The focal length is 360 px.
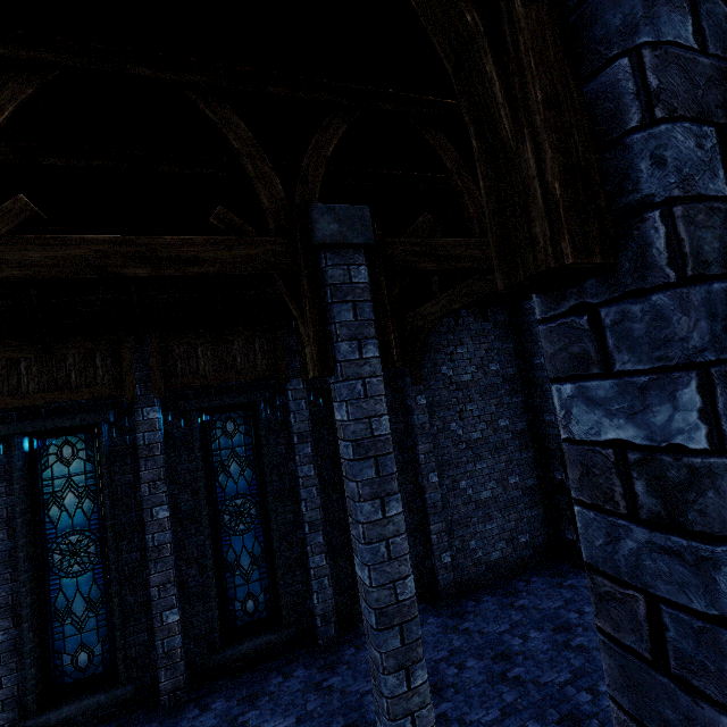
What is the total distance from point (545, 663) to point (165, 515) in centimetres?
757

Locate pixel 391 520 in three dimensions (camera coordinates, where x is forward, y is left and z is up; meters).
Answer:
(3.69, -0.28, -1.60)

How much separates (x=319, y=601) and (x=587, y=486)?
836 cm

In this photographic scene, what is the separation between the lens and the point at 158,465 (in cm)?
718

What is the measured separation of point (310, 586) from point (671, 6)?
9.34 m

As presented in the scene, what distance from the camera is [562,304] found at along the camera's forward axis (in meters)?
1.16

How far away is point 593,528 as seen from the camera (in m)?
1.14

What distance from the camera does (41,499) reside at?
273 inches

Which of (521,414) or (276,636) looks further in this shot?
(521,414)

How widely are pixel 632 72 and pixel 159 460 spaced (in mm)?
8283

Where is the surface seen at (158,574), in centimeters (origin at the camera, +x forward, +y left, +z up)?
(695, 392, -403)

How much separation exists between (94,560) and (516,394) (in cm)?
1049

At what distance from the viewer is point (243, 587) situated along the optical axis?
25.7ft

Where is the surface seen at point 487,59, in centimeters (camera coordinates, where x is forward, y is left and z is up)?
(97, -33, 81)

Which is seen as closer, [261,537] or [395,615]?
[395,615]

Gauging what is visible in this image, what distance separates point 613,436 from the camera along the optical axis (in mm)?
1051

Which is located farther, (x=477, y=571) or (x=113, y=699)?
(x=477, y=571)

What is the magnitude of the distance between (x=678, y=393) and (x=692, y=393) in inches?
1.0

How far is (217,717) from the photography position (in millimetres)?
6398

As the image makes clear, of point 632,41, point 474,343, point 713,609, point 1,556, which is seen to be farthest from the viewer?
point 474,343

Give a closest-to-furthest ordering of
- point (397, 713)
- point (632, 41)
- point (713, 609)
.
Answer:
point (713, 609)
point (632, 41)
point (397, 713)

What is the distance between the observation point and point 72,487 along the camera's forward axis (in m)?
7.10

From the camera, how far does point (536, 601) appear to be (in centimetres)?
831
